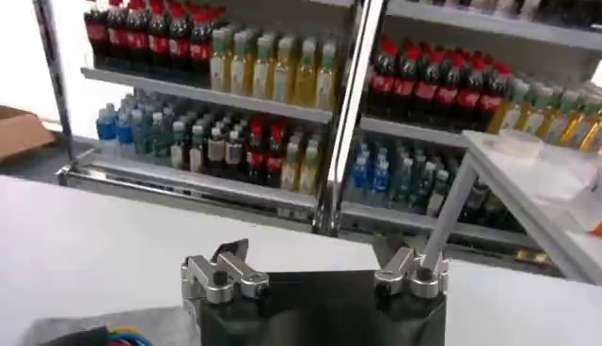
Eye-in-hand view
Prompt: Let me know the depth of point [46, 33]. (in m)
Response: ~1.610 m.

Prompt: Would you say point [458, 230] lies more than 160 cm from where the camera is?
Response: No.

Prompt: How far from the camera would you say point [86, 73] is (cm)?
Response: ~107.3 cm.

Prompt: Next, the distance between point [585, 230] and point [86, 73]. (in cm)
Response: ~141.7 cm.

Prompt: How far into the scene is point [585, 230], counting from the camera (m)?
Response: ~0.495 m.

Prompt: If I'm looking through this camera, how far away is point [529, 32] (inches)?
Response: ~35.5 in.

